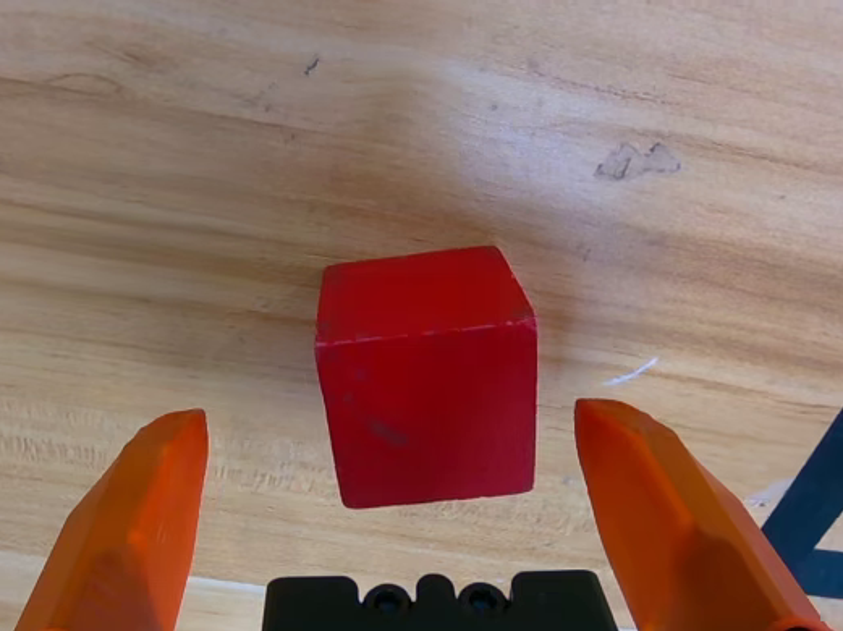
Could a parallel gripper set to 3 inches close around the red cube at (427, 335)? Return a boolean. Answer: true
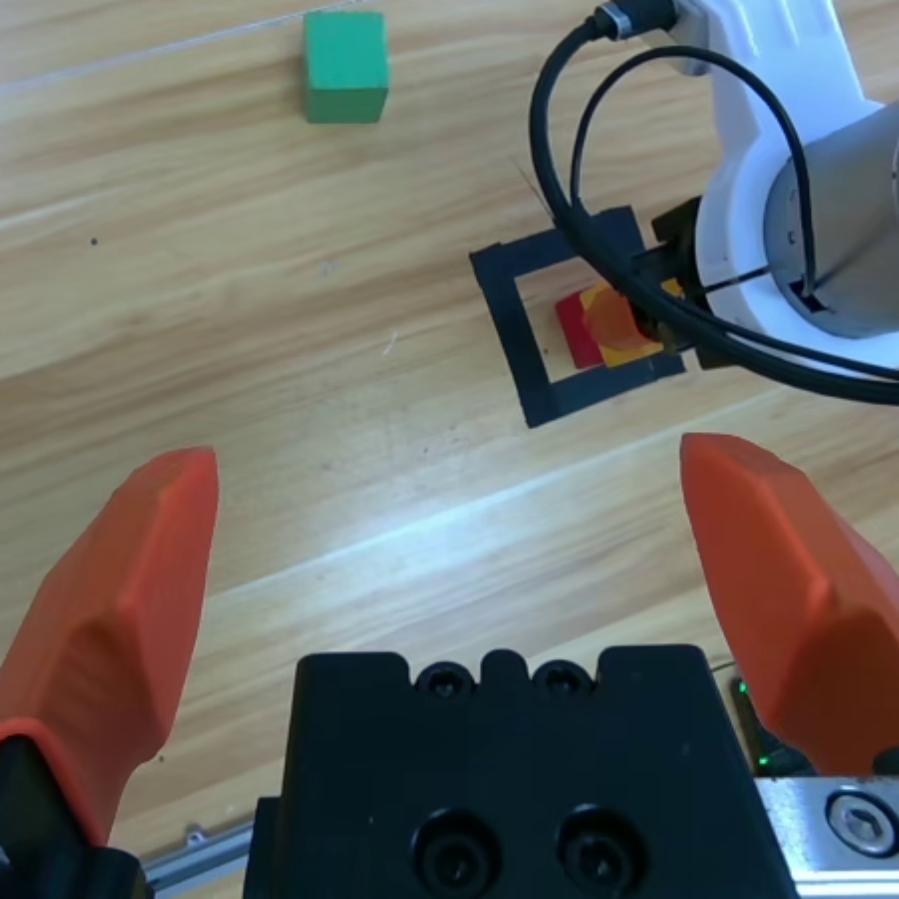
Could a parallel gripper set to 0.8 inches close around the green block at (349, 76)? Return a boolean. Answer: false
